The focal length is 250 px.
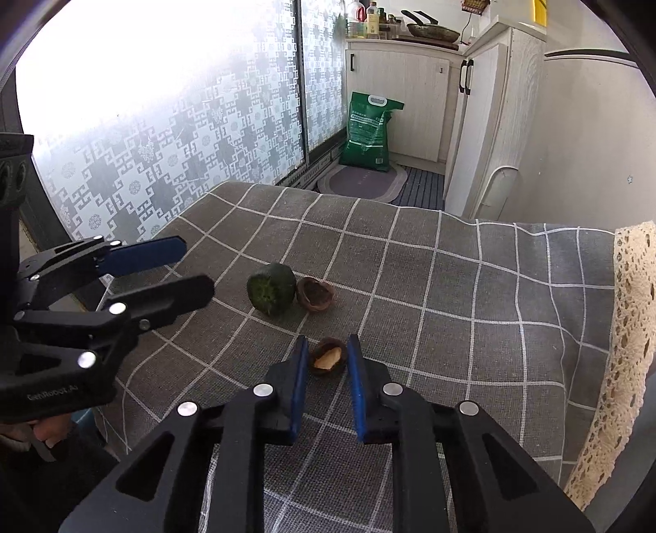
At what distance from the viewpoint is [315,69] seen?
0.840 m

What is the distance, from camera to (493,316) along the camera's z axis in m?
0.129

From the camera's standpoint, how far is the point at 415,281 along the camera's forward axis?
15.1 centimetres

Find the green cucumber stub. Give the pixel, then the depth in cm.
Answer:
(271,288), 12.9 cm

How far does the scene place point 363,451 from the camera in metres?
0.087

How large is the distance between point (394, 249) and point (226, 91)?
64.3 centimetres

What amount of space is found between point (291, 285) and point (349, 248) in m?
0.054

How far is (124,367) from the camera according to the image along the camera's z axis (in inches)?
3.86

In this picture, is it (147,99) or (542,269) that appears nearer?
(542,269)

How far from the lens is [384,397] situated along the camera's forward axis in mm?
74

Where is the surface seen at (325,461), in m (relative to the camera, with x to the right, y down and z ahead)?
(-0.001, 0.075, 0.082)

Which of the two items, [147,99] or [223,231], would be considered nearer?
[223,231]

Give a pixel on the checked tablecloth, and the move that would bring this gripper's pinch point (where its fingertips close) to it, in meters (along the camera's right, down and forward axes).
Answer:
(472,287), offset (0.092, -0.030, 0.013)

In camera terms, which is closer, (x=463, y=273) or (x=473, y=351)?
(x=473, y=351)

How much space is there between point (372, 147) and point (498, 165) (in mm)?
901

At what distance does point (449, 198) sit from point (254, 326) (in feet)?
2.923

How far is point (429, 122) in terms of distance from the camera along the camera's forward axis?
3.431ft

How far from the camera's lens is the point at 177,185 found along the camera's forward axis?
1.565 feet

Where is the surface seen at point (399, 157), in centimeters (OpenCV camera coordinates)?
(40.5, -67.3, 126.5)
